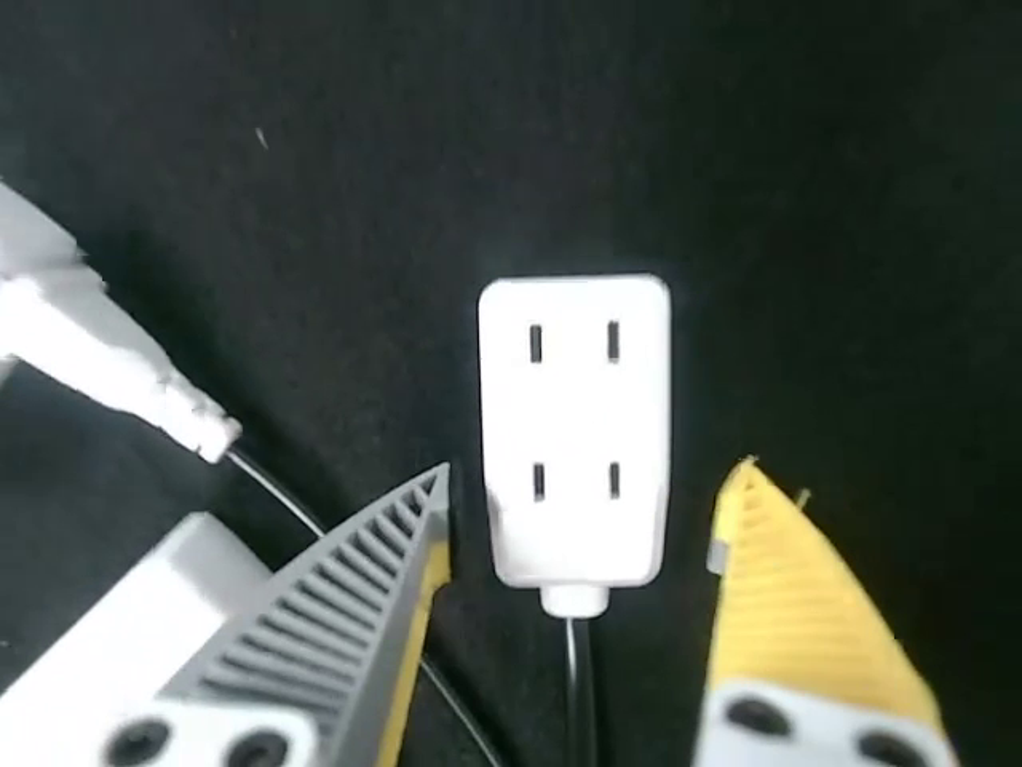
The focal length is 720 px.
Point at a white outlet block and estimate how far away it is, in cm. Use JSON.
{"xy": [575, 422], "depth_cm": 12.1}
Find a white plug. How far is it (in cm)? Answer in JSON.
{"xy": [96, 353], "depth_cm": 11.7}
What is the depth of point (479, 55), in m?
0.133
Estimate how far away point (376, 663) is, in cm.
8.6
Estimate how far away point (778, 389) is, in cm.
13.6
